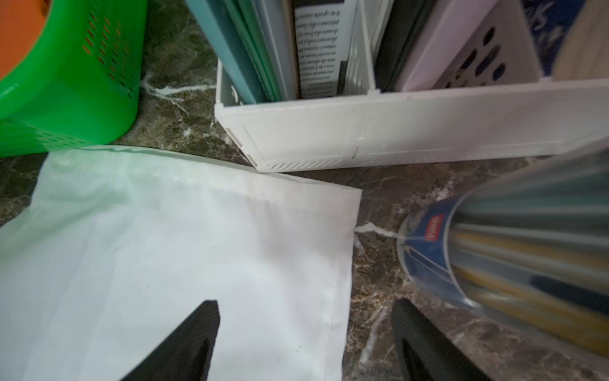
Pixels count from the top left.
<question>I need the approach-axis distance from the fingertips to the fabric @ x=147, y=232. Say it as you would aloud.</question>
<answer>eighty-eight millimetres</answer>
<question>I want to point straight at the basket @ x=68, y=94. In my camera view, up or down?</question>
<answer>up</answer>
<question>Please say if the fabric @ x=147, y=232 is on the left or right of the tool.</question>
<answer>left</answer>
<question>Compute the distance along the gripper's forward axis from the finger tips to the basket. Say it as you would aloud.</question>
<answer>ninety-eight millimetres</answer>
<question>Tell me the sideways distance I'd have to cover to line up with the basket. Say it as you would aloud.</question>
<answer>left by one hundred sixty-six millimetres</answer>
